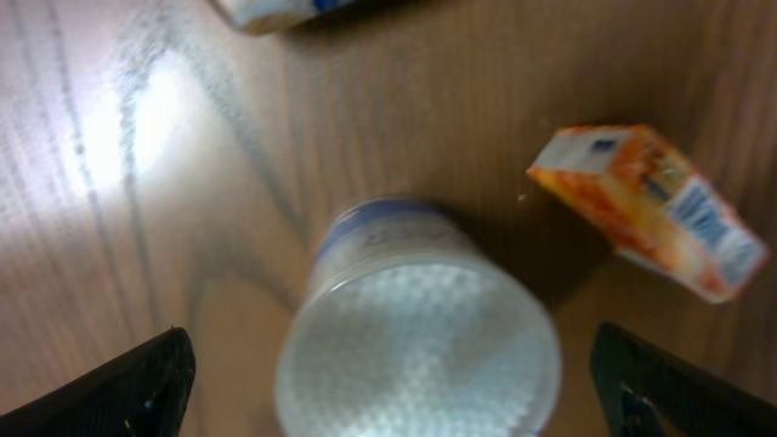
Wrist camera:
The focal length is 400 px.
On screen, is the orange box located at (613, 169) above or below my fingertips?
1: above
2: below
1
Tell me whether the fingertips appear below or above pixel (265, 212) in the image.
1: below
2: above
1
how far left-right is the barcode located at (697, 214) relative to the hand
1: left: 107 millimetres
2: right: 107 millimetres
2
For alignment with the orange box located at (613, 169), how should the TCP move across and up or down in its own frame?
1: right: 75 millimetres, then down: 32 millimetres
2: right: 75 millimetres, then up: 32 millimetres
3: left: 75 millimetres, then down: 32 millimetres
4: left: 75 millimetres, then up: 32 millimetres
2
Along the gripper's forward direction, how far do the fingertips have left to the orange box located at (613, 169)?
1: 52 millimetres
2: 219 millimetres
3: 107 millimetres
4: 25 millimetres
1
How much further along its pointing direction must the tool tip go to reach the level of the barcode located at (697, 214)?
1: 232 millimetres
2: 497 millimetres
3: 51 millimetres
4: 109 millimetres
3
